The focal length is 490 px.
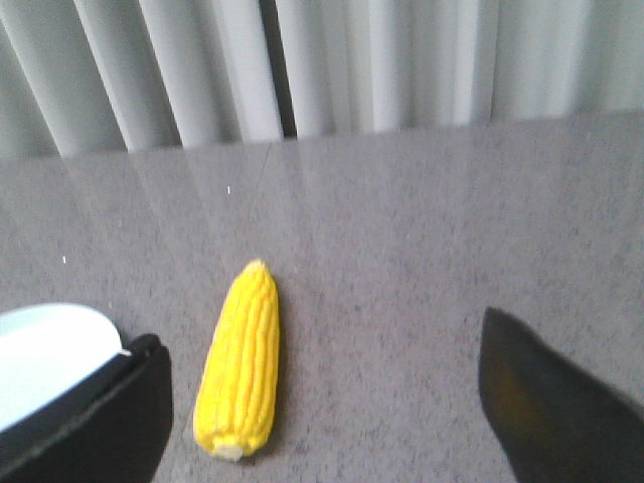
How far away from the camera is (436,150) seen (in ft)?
2.119

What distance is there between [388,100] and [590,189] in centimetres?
29.1

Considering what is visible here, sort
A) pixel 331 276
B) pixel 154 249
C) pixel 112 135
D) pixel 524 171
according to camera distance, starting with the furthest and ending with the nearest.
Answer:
pixel 112 135, pixel 524 171, pixel 154 249, pixel 331 276

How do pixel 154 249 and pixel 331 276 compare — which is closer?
pixel 331 276

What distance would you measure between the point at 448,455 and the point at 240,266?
0.863 feet

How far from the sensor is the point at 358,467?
317 mm

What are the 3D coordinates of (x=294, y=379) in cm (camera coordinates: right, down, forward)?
(-1.9, 11.4, 37.7)

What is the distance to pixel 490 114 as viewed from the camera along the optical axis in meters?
0.717

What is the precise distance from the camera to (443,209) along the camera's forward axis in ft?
1.754

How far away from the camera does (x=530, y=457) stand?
94mm

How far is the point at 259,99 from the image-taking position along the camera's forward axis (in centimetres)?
70.6

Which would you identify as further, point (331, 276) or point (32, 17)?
point (32, 17)

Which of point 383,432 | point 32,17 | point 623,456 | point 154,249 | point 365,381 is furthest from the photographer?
point 32,17

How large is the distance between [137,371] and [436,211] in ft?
1.535

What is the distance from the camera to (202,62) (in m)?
0.706

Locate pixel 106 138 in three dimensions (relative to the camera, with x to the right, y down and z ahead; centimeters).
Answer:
(-32.9, -14.1, 77.1)

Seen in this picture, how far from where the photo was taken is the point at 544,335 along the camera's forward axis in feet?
1.257

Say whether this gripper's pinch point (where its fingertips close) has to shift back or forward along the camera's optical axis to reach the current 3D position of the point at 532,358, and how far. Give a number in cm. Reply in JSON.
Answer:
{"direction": "back", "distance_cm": 2.3}

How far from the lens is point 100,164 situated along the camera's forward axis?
2.394 ft

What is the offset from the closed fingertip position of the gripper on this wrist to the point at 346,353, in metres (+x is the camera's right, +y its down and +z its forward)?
(0.019, 0.066, 0.275)

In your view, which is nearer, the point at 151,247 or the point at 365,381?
the point at 365,381

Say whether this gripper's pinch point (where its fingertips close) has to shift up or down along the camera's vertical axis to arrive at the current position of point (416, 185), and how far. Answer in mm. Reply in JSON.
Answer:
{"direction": "up", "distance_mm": 84}

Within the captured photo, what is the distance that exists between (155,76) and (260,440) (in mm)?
576

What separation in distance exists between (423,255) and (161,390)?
0.394 meters

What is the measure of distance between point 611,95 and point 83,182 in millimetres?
736

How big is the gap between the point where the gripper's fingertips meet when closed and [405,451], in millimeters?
240

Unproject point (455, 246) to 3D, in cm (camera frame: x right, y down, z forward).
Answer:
(13.3, 1.6, 48.2)
